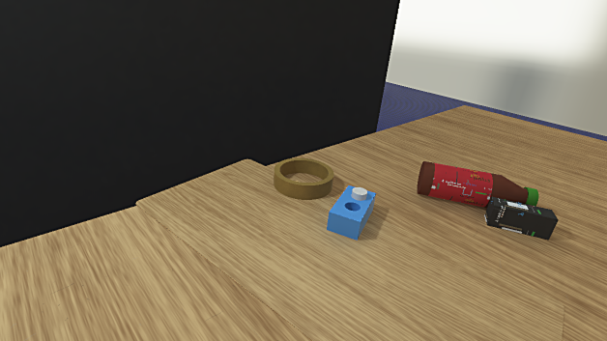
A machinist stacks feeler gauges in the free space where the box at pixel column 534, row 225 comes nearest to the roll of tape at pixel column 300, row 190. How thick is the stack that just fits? 221 mm.
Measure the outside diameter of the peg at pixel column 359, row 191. 20 mm.
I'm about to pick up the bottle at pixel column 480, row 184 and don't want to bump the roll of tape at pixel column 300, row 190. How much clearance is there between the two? 131 mm.
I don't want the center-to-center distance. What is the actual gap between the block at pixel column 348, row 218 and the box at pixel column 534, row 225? 156 mm.
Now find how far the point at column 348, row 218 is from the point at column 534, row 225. 253 mm.
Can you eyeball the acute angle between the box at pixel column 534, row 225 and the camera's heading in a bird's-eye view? 73°.
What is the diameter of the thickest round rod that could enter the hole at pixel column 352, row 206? 20 mm.
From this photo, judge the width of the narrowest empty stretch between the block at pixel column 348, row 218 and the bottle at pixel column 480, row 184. 85 mm.
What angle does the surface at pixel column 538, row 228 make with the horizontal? 90°.
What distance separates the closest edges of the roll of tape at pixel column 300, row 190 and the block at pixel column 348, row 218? 30 mm.
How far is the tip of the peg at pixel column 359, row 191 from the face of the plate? 9 mm.
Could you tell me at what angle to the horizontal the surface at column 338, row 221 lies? 90°.
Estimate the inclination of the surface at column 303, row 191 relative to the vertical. 0°.
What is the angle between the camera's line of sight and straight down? 63°.
